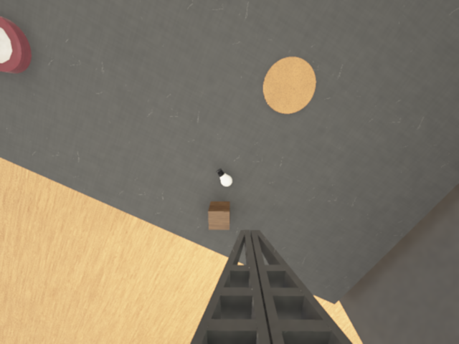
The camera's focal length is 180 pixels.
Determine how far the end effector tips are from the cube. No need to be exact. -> Estimated at 30 cm.
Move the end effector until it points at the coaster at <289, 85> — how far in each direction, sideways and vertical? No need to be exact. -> Go 10 cm right and 10 cm up.
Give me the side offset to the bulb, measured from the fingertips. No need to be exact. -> It comes to 2 cm left.
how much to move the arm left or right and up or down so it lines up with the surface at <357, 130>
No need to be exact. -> The offset is 25 cm right and 2 cm up.
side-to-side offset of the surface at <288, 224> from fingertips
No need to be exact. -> About 13 cm right, I think.
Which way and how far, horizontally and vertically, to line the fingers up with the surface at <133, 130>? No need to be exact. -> Roughly 21 cm left and 2 cm up.
